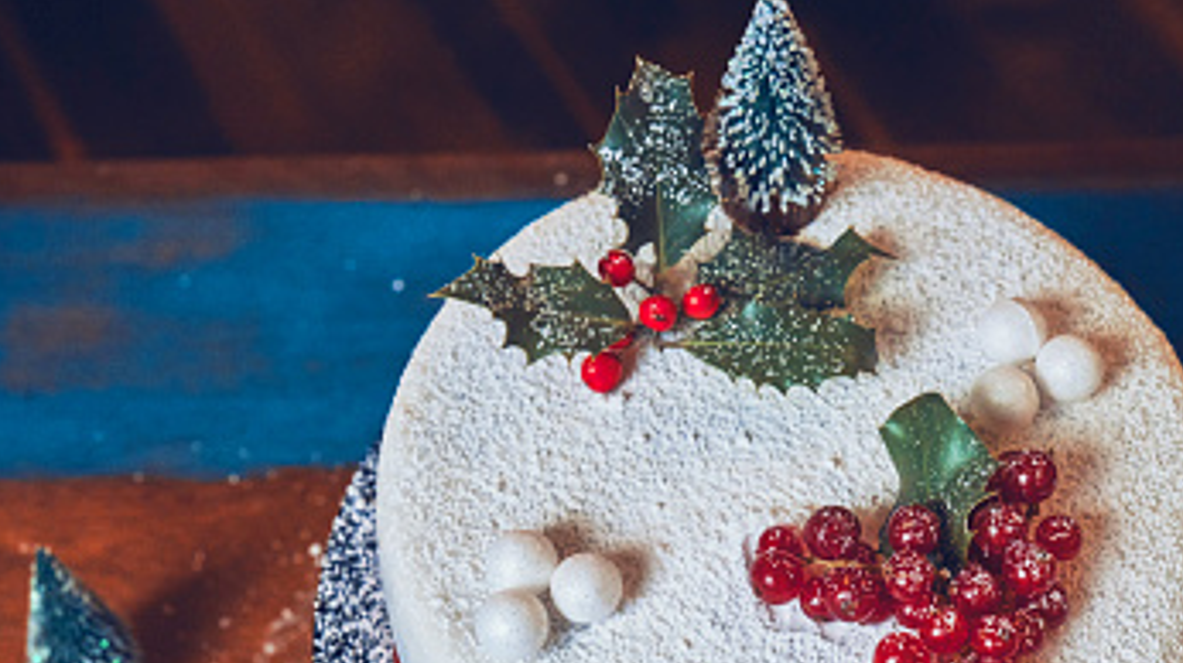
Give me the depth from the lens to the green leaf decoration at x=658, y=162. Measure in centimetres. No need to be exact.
~63 cm
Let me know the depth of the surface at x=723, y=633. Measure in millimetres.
~602 mm
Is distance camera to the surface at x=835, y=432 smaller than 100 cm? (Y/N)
Y
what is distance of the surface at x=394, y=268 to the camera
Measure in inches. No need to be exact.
~31 in
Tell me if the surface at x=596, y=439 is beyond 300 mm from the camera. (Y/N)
Y
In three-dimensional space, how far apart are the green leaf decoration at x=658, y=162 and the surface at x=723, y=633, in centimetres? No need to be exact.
~12 cm
